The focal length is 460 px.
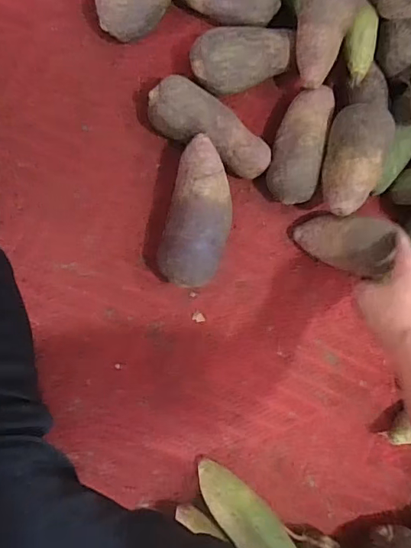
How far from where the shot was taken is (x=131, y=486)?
1.939 feet

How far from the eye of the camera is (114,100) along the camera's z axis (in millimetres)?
591

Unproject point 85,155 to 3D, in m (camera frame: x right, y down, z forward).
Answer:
(-0.152, -0.150, 0.584)

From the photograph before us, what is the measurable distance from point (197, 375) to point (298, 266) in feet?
0.66

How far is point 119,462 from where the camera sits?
1.940ft

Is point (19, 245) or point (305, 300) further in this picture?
point (305, 300)

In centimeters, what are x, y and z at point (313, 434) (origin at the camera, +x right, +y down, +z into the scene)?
(14.7, 21.9, 64.0)

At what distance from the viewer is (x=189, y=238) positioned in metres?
0.53

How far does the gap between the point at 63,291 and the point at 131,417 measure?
183 mm

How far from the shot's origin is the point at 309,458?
2.097 feet

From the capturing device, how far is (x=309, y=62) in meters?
0.56

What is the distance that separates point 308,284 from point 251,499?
28.5 cm

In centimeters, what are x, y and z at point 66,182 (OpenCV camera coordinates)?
(-17.5, -11.6, 58.0)

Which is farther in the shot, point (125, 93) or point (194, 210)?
point (125, 93)

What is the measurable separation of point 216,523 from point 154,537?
0.28m

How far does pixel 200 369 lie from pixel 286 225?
225mm

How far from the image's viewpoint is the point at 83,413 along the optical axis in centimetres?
57.9

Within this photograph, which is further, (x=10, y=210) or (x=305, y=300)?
(x=305, y=300)

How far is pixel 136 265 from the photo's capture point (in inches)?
23.65

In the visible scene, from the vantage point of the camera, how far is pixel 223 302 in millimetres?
621

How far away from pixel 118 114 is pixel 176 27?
0.14m
